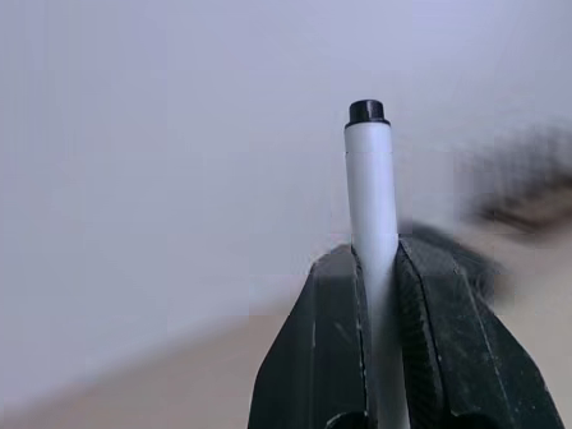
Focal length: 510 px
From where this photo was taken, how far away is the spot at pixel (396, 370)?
That's 88 mm.

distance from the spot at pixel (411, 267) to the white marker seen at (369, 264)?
My estimate is 12 mm.

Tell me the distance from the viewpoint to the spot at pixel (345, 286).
About 77 mm.

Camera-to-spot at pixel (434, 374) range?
The spot at pixel (434, 374) sits about 61 mm away.

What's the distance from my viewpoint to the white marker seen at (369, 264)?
Around 91 mm.

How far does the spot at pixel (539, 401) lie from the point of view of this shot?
Its depth is about 58 mm.

